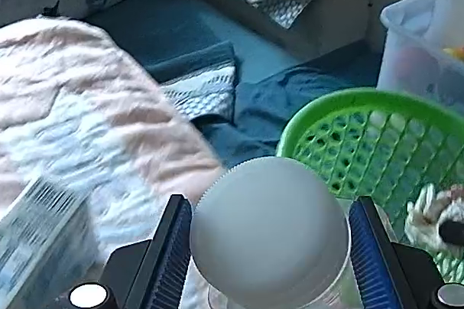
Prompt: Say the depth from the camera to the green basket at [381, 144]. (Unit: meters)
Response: ~0.516 m

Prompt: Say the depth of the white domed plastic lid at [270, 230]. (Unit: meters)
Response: ~0.109 m

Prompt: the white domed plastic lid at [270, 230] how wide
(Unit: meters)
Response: ~0.038 m

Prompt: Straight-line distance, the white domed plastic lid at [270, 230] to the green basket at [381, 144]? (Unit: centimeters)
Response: ~42.8 cm

